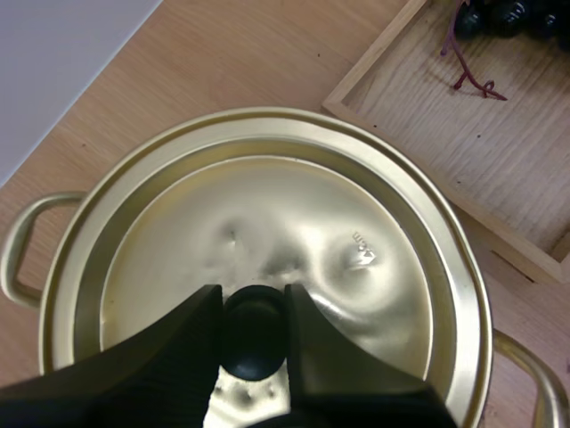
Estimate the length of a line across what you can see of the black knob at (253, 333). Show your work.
Physical size ≈ 3.2 cm
Edge pixels: (253, 285), (253, 381)
Apparent size = 381 - 285 = 96 px
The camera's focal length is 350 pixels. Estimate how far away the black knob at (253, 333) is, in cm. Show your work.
Distance = focal length * physical size / apparent size = 350 * 3.2 / 96 = 11.7 cm
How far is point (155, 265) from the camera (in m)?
0.143
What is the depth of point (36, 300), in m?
0.140
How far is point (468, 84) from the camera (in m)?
0.210
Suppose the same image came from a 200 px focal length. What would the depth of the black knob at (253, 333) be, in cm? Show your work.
Distance = focal length * physical size / apparent size = 200 * 3.2 / 96 = 6.7 cm
